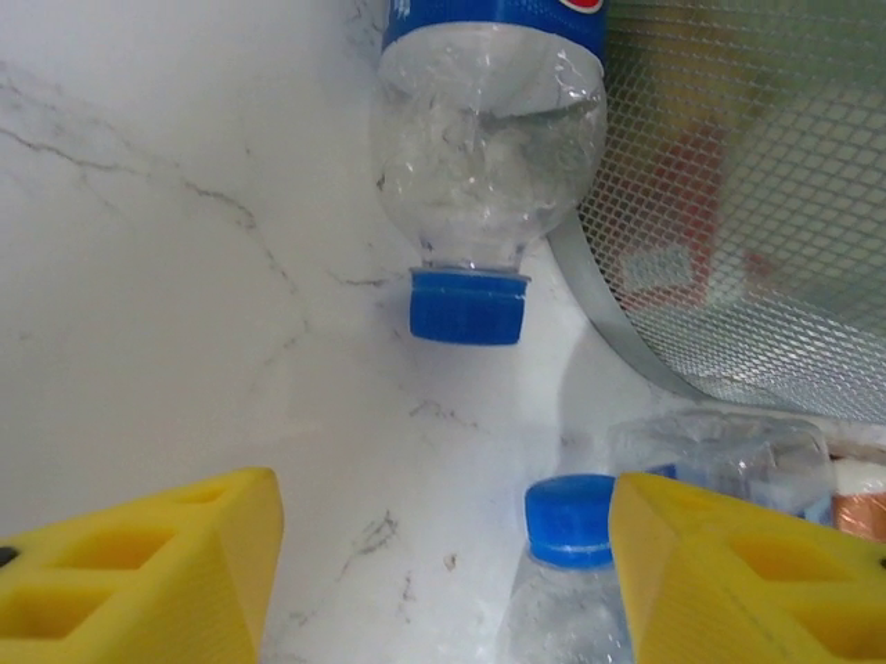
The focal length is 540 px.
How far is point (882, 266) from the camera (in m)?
0.112
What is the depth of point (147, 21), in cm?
12.7
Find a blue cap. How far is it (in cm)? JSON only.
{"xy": [568, 508], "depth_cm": 14.7}
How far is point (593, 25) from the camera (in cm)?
12.6
